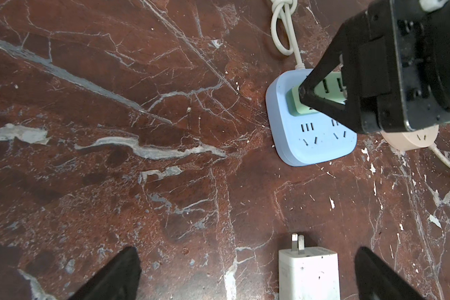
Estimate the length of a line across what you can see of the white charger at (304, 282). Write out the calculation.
Actual size ≈ 5.7 cm
Opposite edges: (278, 284), (338, 281)
Size in pixels = sqrt((338 - 278)^2 + (284 - 281)^2) = 60 px
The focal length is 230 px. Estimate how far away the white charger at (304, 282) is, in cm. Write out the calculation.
Distance = focal length * actual size / size in pixels = 230 * 5.7 / 60 = 21.9 cm
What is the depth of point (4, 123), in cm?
17.2
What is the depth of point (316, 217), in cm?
25.9
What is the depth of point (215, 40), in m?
0.255
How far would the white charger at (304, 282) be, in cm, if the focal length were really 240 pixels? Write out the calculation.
Distance = focal length * actual size / size in pixels = 240 * 5.7 / 60 = 22.8 cm
